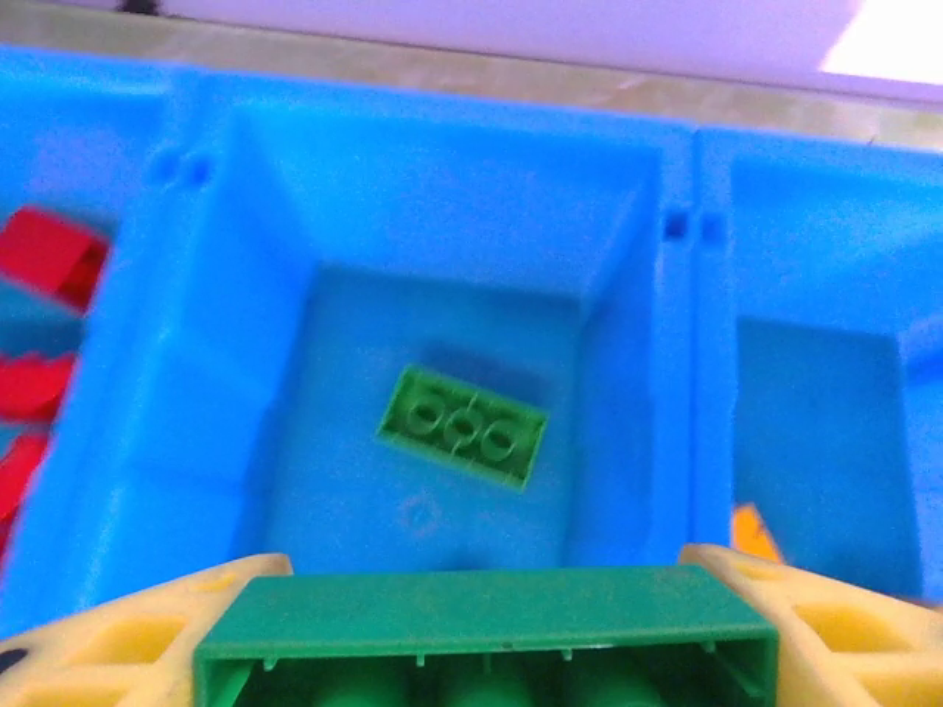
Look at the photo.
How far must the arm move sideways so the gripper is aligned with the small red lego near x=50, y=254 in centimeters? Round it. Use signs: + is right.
-19
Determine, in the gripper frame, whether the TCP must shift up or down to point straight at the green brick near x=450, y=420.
down
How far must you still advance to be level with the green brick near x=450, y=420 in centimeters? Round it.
13
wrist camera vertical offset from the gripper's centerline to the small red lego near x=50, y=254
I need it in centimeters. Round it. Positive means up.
+1
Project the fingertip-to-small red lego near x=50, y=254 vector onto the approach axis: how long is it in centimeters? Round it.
17
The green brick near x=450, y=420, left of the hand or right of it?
left
